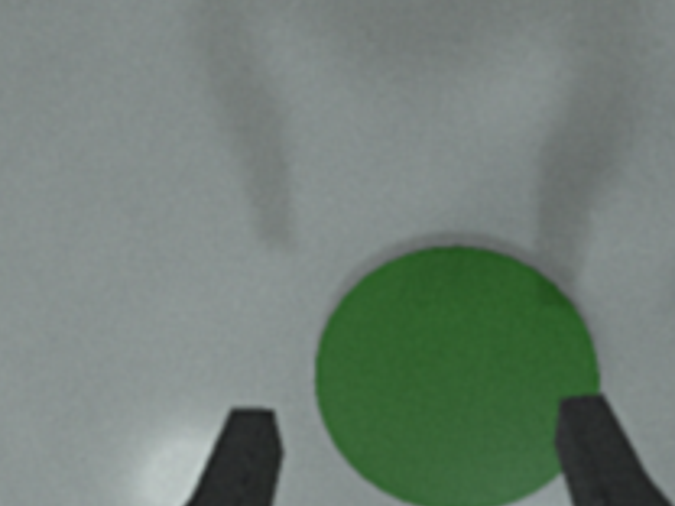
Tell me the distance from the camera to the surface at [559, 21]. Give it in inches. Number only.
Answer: 6
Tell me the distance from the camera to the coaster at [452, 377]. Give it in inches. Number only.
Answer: 7
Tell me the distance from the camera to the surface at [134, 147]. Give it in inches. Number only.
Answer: 8
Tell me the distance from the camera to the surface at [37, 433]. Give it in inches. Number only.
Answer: 9
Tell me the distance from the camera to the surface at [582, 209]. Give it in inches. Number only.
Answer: 6
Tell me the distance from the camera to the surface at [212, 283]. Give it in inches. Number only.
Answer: 7
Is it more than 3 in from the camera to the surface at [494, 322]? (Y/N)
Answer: Y
